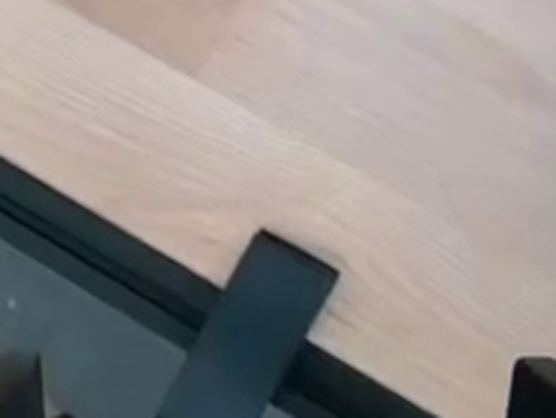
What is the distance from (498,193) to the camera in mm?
244

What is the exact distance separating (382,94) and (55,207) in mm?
97

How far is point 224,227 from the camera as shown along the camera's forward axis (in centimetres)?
25.1

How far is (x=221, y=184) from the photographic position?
251 mm

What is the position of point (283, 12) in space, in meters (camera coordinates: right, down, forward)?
(0.001, -0.053, 0.250)

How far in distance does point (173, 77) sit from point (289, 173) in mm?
42

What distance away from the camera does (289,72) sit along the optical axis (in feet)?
0.818

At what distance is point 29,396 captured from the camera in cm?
9.4

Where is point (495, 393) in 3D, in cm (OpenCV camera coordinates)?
(5.6, 4.9, 24.4)

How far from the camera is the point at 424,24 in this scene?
9.71 inches

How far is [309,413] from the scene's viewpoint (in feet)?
0.814

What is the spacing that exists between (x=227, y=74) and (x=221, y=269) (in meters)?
0.053

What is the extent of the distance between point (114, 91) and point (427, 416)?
123 millimetres

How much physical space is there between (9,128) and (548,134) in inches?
5.78

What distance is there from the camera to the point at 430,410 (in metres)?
0.246

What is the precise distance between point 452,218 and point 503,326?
31mm

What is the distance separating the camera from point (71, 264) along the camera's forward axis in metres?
0.255

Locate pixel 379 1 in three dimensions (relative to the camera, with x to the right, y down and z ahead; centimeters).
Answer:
(2.6, -5.5, 24.8)
